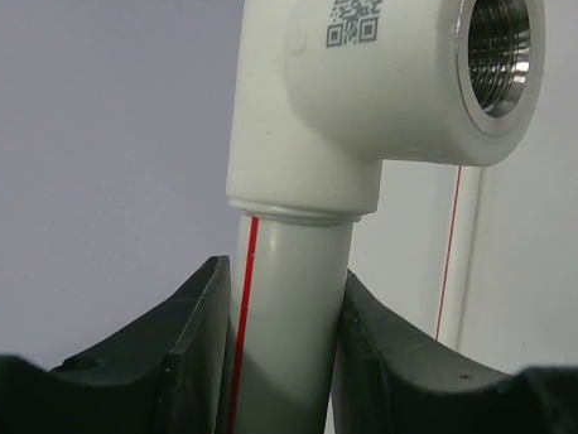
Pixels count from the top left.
Query: Which has more distance from the camera: pixel [370, 22] or pixel [24, 342]?
Result: Pixel [24, 342], by depth.
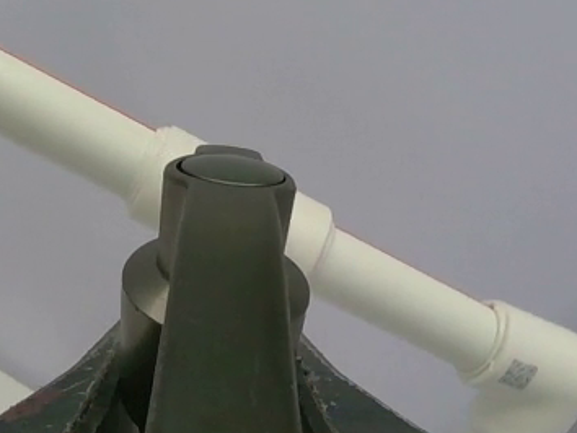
Query: Which has more distance from the camera: pixel [462, 316] or pixel [568, 205]?
Result: Pixel [568, 205], by depth.
